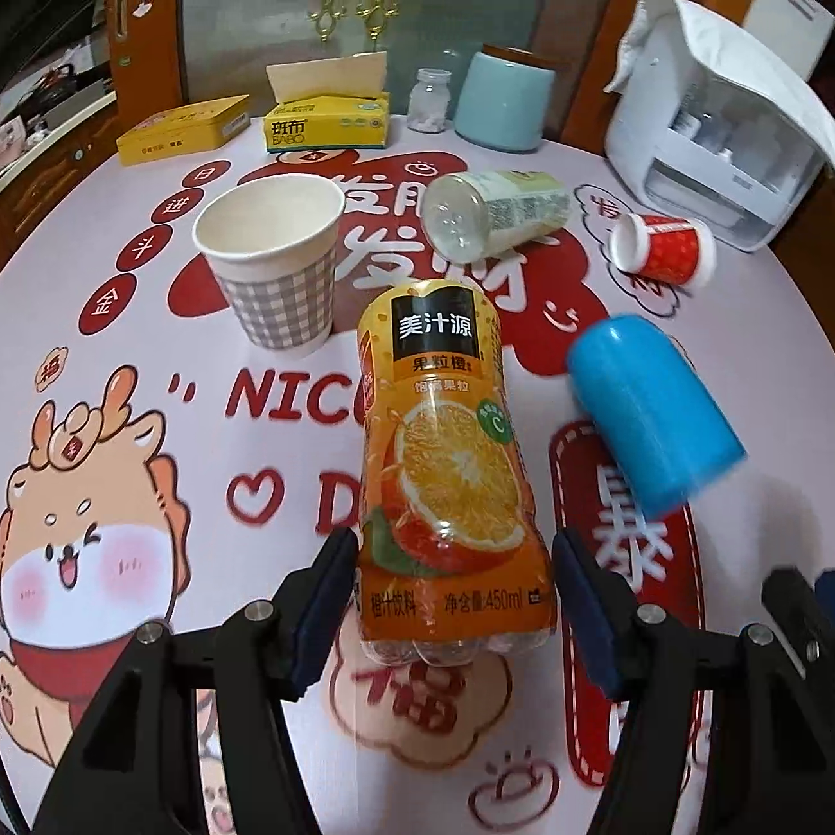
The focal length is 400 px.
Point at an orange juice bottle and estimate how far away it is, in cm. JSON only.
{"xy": [446, 463], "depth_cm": 10.8}
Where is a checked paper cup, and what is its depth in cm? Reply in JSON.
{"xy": [273, 257], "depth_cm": 13.3}
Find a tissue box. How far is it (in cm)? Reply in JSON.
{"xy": [327, 123], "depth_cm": 30.1}
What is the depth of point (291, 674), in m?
0.06
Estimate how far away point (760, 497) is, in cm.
22.4
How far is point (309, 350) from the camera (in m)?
0.21
